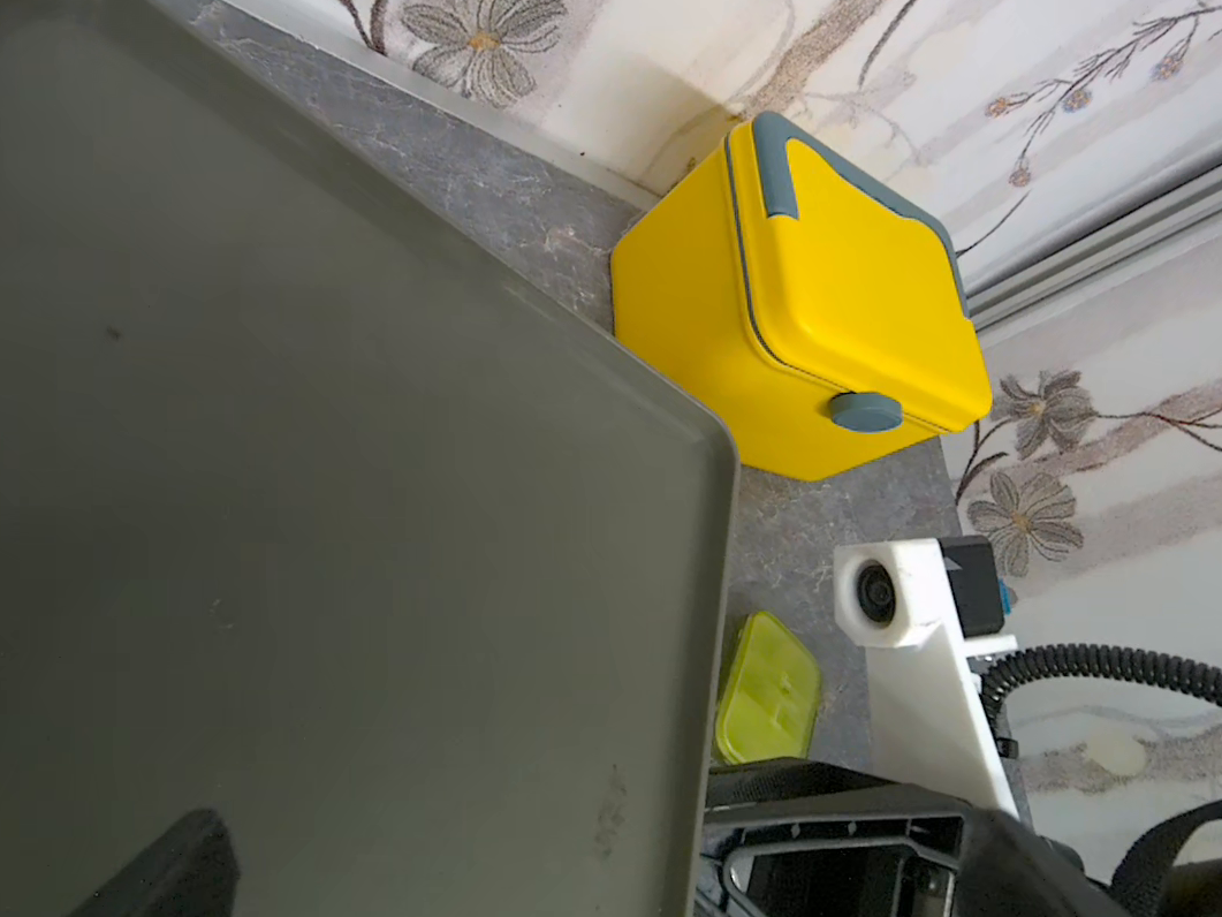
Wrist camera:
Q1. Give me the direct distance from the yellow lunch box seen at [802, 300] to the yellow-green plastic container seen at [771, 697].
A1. Approx. 234 mm.

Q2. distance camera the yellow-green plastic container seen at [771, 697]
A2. Approx. 485 mm.

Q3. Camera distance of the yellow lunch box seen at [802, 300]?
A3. Approx. 415 mm.

